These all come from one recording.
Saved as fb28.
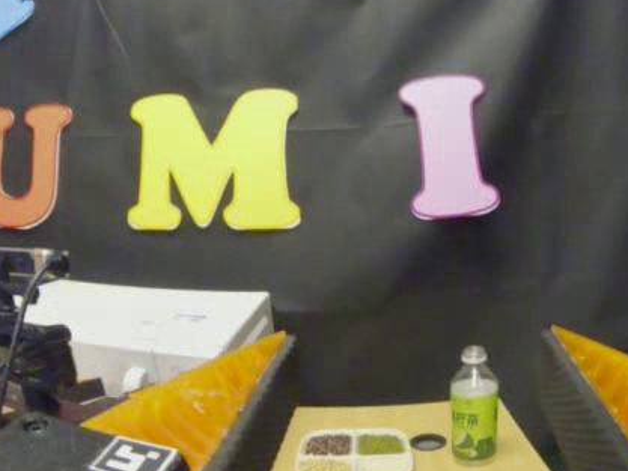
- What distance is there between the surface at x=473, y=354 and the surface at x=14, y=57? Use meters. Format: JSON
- {"result_m": 1.142}
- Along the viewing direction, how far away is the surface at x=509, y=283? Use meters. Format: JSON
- {"result_m": 0.870}
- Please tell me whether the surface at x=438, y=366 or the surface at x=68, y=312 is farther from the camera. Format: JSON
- {"result": "surface at x=438, y=366"}
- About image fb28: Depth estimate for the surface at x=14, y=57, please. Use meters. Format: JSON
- {"result_m": 0.902}
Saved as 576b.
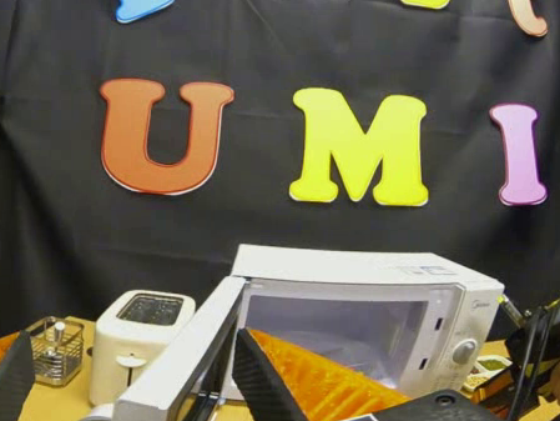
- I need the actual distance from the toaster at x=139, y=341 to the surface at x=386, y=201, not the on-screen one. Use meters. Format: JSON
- {"result_m": 0.669}
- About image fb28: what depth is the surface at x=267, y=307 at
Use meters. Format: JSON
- {"result_m": 0.770}
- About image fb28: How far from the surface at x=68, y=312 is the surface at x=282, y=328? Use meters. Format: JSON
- {"result_m": 0.408}
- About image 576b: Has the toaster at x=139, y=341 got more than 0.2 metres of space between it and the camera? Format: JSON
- {"result": true}
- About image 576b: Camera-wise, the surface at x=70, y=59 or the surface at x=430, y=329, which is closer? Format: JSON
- {"result": "surface at x=430, y=329"}
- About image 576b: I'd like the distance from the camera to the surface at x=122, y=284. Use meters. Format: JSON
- {"result_m": 0.866}
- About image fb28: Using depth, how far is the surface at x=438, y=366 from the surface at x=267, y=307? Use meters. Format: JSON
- {"result_m": 0.369}
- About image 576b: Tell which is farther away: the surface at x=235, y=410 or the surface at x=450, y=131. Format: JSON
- {"result": "surface at x=450, y=131"}
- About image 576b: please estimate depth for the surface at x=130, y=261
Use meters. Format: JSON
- {"result_m": 0.868}
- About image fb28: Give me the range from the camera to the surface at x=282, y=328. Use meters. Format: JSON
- {"result_m": 0.904}
